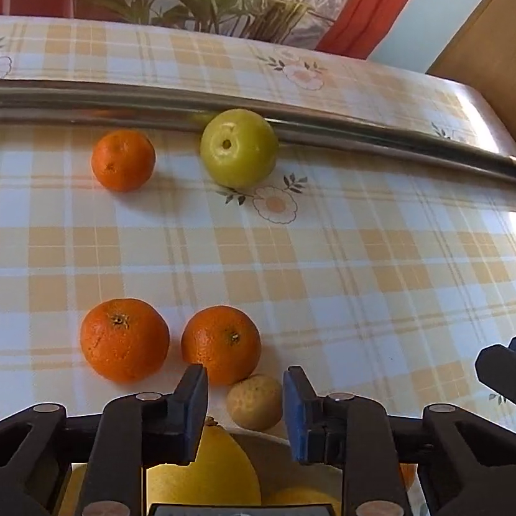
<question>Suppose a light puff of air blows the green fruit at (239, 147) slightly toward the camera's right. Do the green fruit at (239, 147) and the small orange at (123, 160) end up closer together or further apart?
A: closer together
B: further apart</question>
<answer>B</answer>
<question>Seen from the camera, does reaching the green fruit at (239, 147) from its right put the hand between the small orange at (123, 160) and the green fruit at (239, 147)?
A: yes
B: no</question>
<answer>B</answer>
